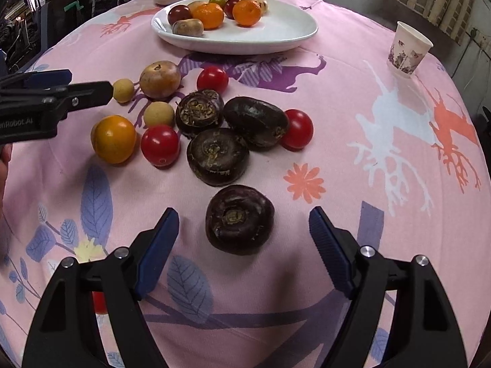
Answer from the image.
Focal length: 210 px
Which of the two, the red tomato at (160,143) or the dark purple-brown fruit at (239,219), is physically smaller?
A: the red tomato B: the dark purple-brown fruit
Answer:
A: the red tomato
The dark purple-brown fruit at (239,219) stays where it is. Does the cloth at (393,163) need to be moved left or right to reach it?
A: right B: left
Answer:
B: left
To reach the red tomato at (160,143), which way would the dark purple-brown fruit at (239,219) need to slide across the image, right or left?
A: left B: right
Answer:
A: left
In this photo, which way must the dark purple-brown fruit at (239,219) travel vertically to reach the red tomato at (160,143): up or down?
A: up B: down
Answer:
A: up
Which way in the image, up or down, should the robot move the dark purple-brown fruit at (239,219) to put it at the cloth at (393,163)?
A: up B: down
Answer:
A: up
